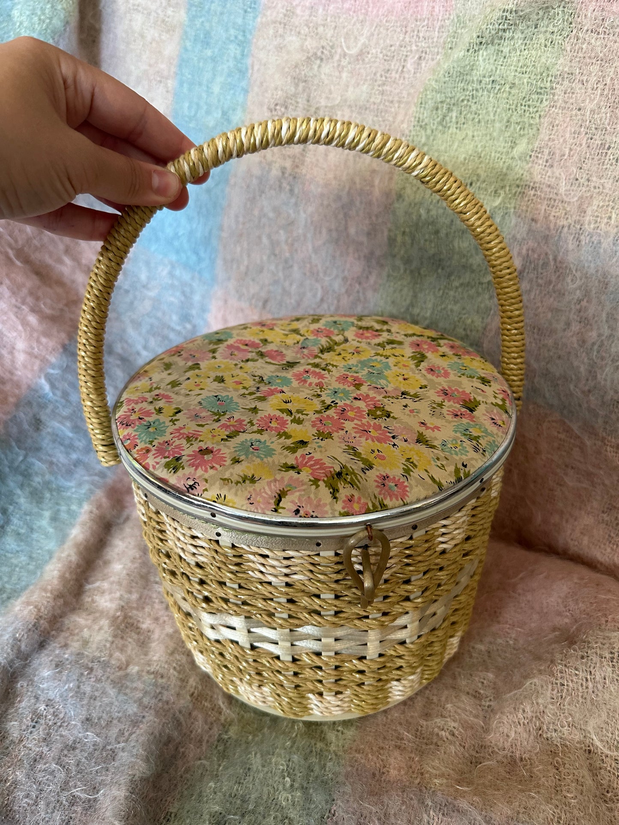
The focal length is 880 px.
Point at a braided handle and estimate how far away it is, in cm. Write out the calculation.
Position in the image: (269, 140)
Opposite edges: (88, 289), (480, 203)
Apparent size = sqrt((480 - 88)^2 + (289 - 203)^2) = 401 px
Real size ≈ 22.2 cm
Depth = focal length * real size / apparent size = 880 * 22.2 / 401 = 48.7 cm
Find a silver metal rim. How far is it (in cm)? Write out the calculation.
Position in the image: (313, 525)
Opposite edges: (128, 472), (474, 495)
Apparent size = sqrt((474 - 128)^2 + (495 - 472)^2) = 347 px
Real size ≈ 16.0 cm
Depth = focal length * real size / apparent size = 880 * 16.0 / 347 = 40.6 cm
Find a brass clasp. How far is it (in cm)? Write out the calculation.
Position in the image: (366, 562)
Opposite edges: (366, 606), (368, 524)
Apparent size = sqrt((368 - 366)^2 + (606 - 524)^2) = 82 px
Real size ≈ 3.8 cm
Depth = focal length * real size / apparent size = 880 * 3.8 / 82 = 40.8 cm
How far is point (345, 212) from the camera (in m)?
0.628
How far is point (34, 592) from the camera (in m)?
0.587
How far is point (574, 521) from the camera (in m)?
0.619
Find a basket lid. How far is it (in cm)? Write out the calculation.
Position in the image: (316, 418)
Opposite edges: (118, 421), (514, 411)
Apparent size = sqrt((514 - 118)^2 + (421 - 411)^2) = 396 px
Real size ≈ 20.5 cm
Depth = focal length * real size / apparent size = 880 * 20.5 / 396 = 45.6 cm
